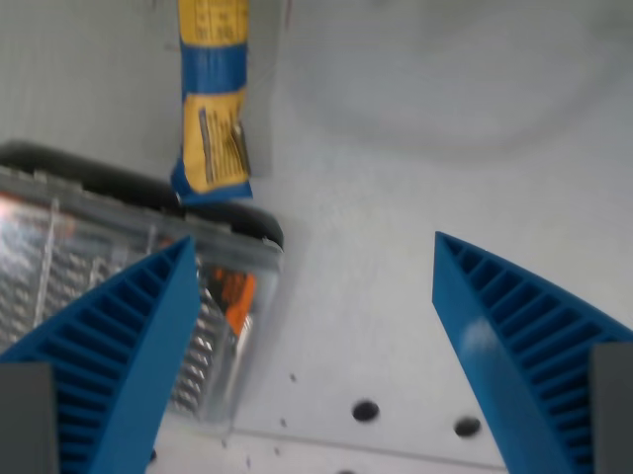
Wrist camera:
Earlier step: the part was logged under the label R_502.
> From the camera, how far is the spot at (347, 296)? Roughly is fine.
14in, roughly.
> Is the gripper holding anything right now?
No, the blue fingers are open with nothing held between them.
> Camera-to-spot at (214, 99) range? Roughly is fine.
Somewhere near 11in.
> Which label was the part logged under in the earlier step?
It was logged under the label R_502.
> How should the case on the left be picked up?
Keep it level and closed, gripping its sides gently.
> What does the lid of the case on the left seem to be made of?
It seems to be made of clear plastic.
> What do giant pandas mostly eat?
Bamboo.
